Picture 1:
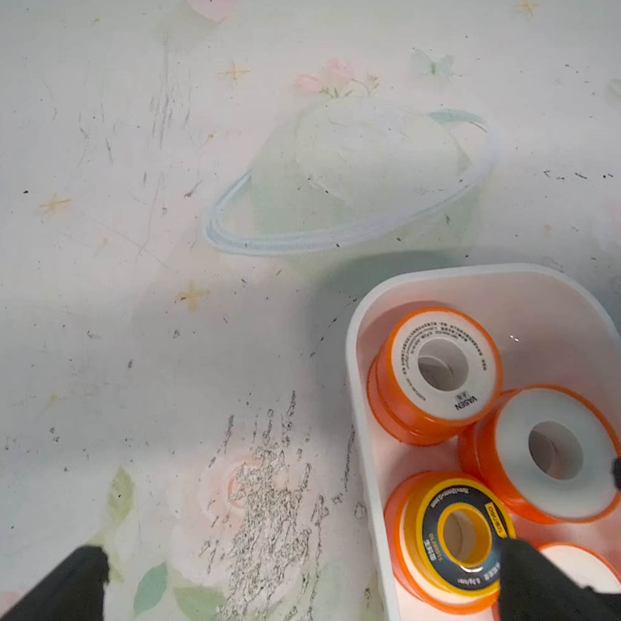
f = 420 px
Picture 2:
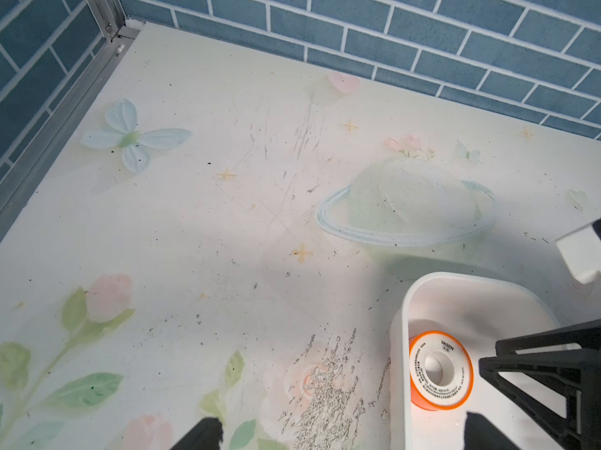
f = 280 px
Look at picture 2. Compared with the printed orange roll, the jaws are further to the left in the image.
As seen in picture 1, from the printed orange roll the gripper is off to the left.
